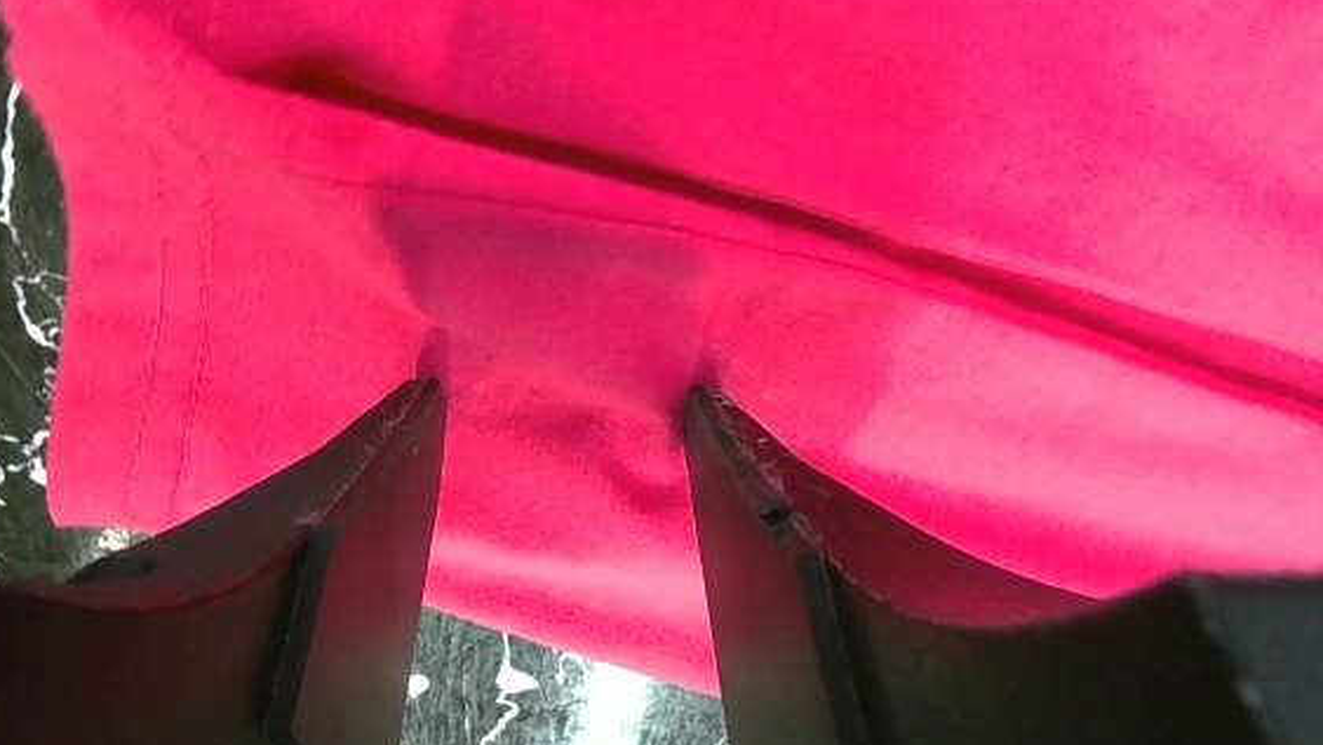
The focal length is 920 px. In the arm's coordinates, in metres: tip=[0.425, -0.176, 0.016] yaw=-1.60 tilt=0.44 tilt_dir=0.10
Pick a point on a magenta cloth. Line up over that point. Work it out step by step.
Magenta cloth: pixel (856, 76)
Where the gripper would land: (563, 410)
Gap right in the picture ~ 0.039 m
Gap up in the picture ~ 0.055 m
Picture right, in the arm's axes = (cos(yaw), sin(yaw)) = (cos(-1.60), sin(-1.60)) = (-0.029, -1.000)
Picture up, in the arm's axes = (-sin(yaw), cos(yaw)) = (1.000, -0.029)
Move = gap right * picture right + gap up * picture up = 0.039 * (-0.029, -1.000) + 0.055 * (1.000, -0.029) = (0.054, -0.041) m
New position = tip + move = (0.425, -0.176) + (0.054, -0.041) = (0.479, -0.217) m
Distance to move = sqrt(0.054**2 + (-0.041)**2) = 0.068 m
Already lined up (within 0.02 m)? 0.068 >= 0.02, so no
